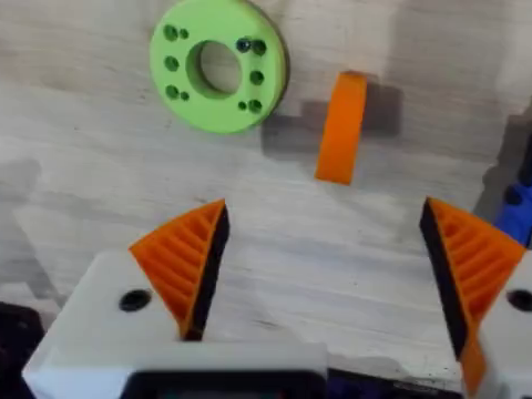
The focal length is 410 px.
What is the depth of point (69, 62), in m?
0.295
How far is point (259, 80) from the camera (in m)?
0.269
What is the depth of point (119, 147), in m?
0.322
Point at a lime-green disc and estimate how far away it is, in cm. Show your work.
Pixel: (201, 21)
Endpoints: (151, 67), (286, 67)
Apparent size = 286 - 151 = 135 px
Actual size ≈ 9.0 cm
Depth = focal length · actual size / apparent size = 410 · 9.0 / 135 = 27.3 cm
